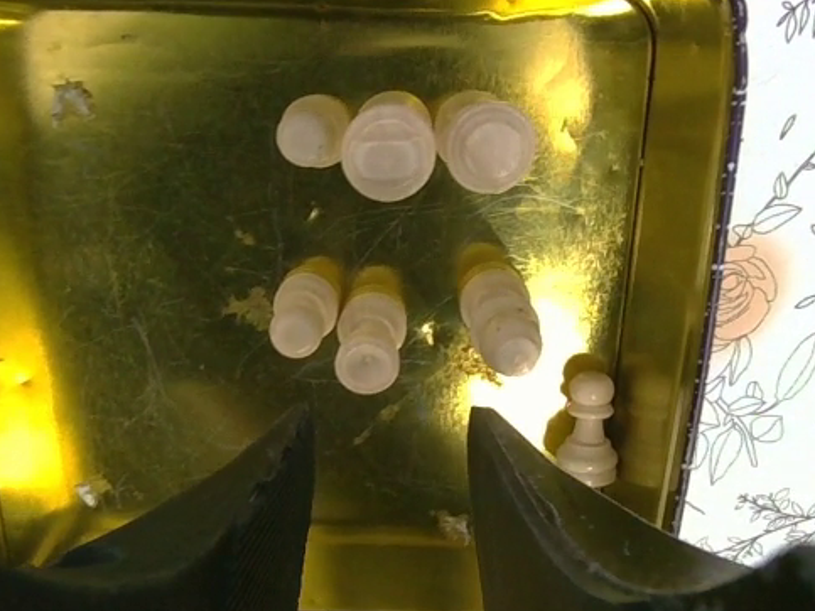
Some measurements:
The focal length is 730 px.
How far past the fingertips, in the pointing direction, is the pawn at pixel 586,456?
0.5 inches or so.
Sideways move to line up with the pawn at pixel 586,456, please.
Roughly 1.9 inches to the right.
